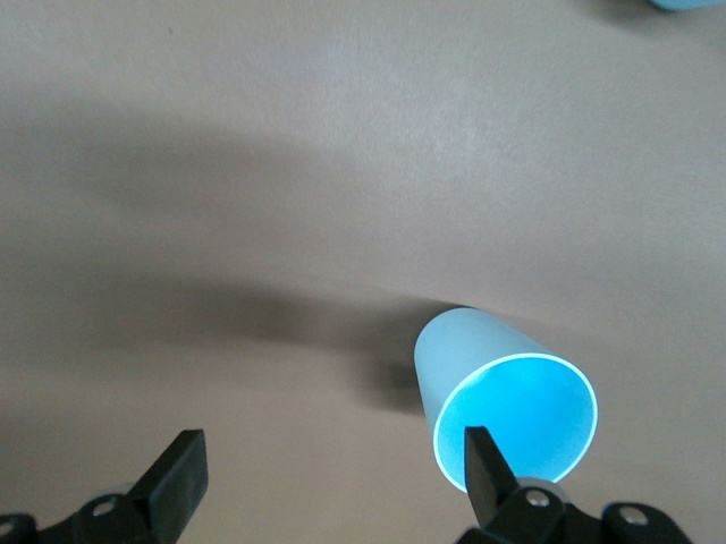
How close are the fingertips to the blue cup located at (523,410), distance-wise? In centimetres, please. 11.5
